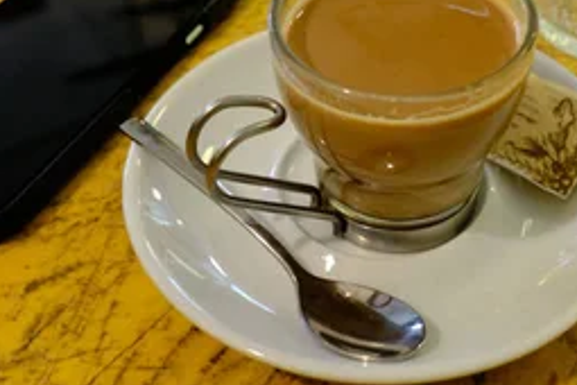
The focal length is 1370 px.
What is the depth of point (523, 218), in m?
0.382
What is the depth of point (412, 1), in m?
0.400
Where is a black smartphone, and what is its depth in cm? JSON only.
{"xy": [32, 87], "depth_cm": 41.2}
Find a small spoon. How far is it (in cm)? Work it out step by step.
Position in the image: (317, 295)
Edge pixels: (123, 123), (408, 356)
Span in pixels = √((408 - 123)² + (356 - 123)²) = 368 px
Actual span ≈ 9.3 cm
Depth = focal length · actual span / span in pixels = 1370 · 9.3 / 368 = 34.6 cm
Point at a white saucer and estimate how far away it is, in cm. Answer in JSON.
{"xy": [446, 284], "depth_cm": 36.1}
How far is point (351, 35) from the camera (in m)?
0.386
